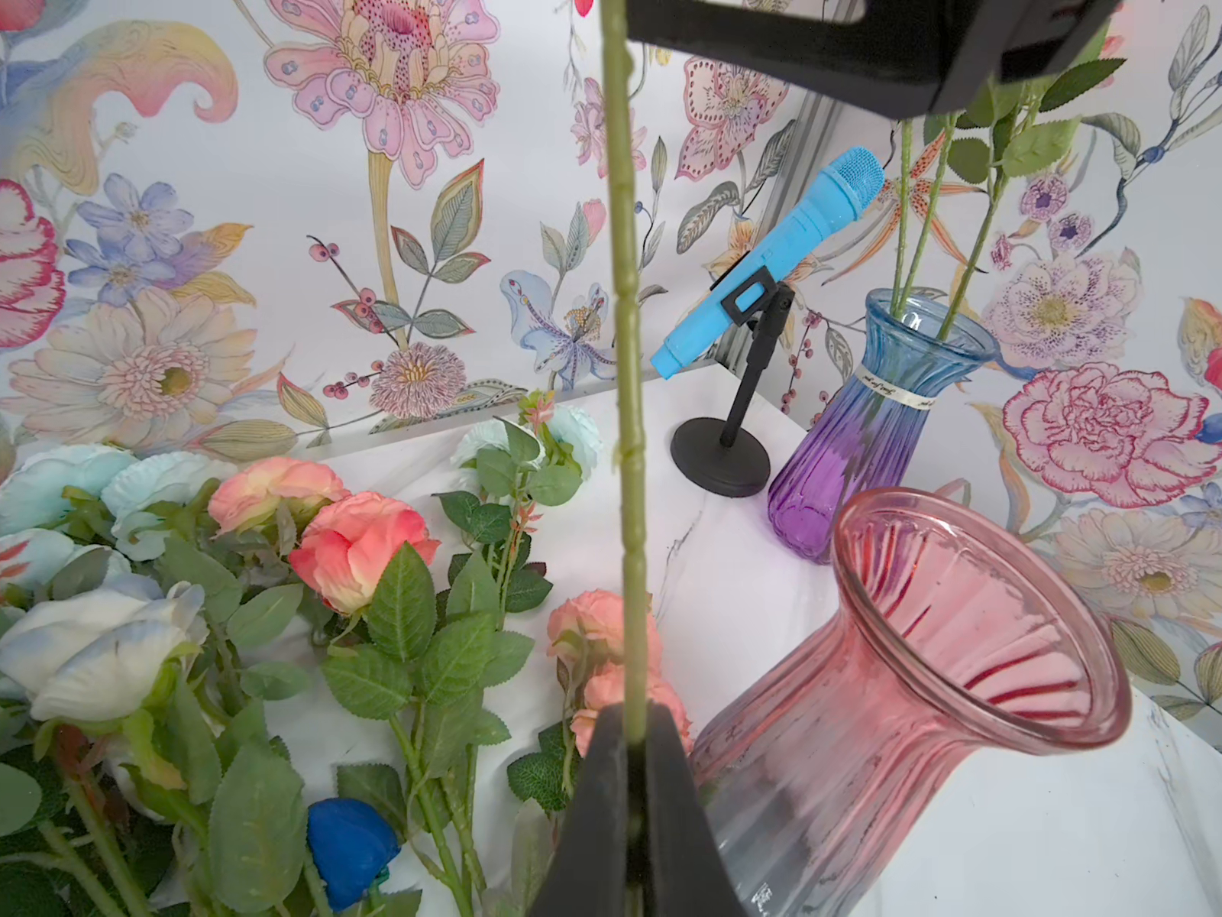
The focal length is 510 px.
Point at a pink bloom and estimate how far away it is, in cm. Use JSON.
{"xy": [1100, 425], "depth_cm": 50.1}
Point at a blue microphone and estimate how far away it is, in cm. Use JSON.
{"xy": [846, 186], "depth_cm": 39.7}
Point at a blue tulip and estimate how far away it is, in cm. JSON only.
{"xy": [352, 838], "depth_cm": 22.9}
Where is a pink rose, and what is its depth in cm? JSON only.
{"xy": [357, 533], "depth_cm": 29.4}
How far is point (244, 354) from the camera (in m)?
0.389
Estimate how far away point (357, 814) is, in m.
0.238
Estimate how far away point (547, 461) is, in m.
0.454
